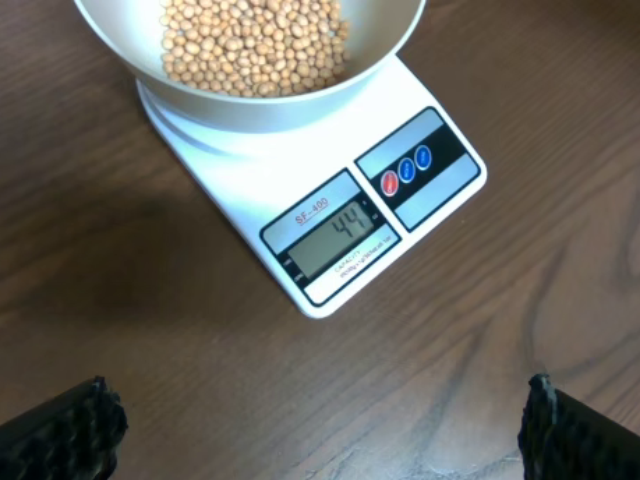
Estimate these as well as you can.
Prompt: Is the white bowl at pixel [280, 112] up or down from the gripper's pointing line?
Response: up

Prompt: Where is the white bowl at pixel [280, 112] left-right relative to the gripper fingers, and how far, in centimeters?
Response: left 2 cm

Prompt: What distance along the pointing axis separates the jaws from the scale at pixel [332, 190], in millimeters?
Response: about 188 mm

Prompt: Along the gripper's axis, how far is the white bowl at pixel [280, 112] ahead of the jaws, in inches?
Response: about 5 in

